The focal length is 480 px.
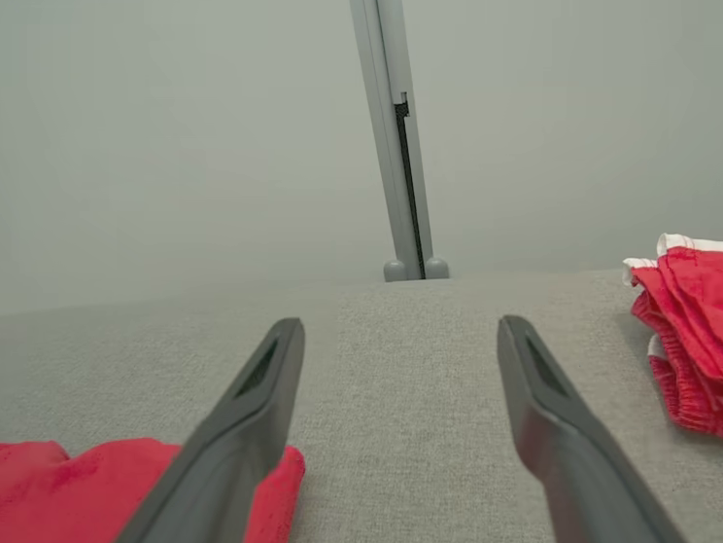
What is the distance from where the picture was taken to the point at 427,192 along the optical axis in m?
0.731

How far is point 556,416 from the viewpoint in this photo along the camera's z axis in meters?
0.078

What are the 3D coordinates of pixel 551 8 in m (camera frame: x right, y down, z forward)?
(0.241, -0.335, 0.577)

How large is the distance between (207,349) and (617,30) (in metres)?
0.607

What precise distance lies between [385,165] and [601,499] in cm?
69.1

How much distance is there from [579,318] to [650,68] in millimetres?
433

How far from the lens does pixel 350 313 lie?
1.390ft

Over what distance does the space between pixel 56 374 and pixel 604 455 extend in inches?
19.45

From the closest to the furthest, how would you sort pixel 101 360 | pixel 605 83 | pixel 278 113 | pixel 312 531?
pixel 312 531 < pixel 101 360 < pixel 605 83 < pixel 278 113

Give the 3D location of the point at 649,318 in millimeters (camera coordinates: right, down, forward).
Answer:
(174, 29, 280)

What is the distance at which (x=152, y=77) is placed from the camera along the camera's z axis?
0.747m

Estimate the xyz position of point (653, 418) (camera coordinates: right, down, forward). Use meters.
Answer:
(0.155, 0.079, 0.248)

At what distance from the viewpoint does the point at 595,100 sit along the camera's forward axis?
614mm

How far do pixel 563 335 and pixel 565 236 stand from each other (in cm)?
42.6

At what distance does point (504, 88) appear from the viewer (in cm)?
63.5

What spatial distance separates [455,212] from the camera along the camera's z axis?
736 millimetres

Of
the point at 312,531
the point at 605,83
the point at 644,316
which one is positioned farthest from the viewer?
the point at 605,83

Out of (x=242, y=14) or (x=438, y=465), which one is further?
(x=242, y=14)

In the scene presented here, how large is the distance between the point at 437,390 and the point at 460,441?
1.75 inches

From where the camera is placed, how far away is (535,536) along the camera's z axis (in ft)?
0.681

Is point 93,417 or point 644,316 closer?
point 644,316

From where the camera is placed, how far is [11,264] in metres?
1.001

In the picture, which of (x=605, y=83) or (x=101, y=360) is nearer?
(x=101, y=360)
